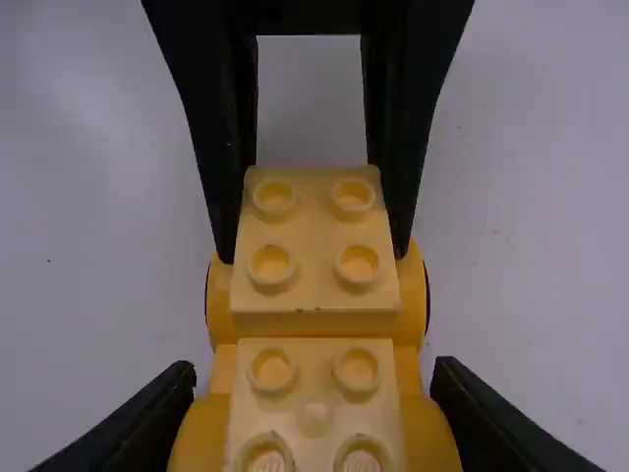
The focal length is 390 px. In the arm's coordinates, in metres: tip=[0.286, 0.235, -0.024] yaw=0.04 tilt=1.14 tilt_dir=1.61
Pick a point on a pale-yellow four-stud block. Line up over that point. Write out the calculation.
Pale-yellow four-stud block: at (313, 280)
Spot straight below the gripper: (318, 381)
Offset right in the image ~ -0.002 m
Offset up in the image ~ 0.010 m
Image right, in the arm's axes = (cos(yaw), sin(yaw)) = (cos(0.04), sin(0.04)) = (0.999, 0.040)
Image up, in the arm's axes = (-sin(yaw), cos(yaw)) = (-0.040, 0.999)
Move = offset right * image right + offset up * image up = -0.002 * (0.999, 0.040) + 0.010 * (-0.040, 0.999) = (-0.002, 0.010) m
New position = tip + move = (0.286, 0.235) + (-0.002, 0.010) = (0.284, 0.245) m
Distance to move = sqrt((-0.002)**2 + 0.010**2) = 0.010 m
Already lined up (within 0.02 m)? 0.010 < 0.02, so yes
